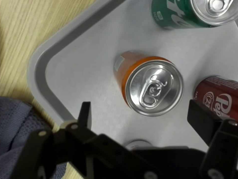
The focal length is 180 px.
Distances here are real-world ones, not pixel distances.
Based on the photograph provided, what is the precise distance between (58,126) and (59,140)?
0.18m

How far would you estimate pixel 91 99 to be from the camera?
10.58 inches

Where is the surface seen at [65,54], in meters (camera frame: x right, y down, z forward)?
(-0.074, -0.049, 0.247)

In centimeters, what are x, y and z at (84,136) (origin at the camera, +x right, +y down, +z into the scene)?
(-1.9, 2.6, 10.1)

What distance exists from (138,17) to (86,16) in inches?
2.74

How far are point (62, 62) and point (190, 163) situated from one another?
0.21 meters

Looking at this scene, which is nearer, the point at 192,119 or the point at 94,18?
the point at 192,119

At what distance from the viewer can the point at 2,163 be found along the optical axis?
0.24 metres

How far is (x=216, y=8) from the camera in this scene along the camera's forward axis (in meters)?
0.15

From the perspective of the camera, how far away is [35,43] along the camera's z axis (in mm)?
241

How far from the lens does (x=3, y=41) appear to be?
0.774 feet

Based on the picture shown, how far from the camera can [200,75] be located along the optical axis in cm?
27.7

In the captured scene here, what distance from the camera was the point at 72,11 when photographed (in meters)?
0.24

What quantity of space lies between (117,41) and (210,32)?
13.1 centimetres

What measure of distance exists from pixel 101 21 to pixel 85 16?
0.03m

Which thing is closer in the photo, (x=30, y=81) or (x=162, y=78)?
(x=162, y=78)

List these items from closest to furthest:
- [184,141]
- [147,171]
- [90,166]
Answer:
[147,171] < [90,166] < [184,141]

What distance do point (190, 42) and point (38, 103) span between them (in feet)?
0.78

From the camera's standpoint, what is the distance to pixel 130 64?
173 millimetres

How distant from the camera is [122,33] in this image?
0.25 m

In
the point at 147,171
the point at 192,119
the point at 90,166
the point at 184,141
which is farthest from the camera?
the point at 184,141

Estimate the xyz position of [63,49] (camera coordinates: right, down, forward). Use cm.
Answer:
(-7.7, -5.6, 24.5)

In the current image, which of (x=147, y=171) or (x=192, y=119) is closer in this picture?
(x=147, y=171)
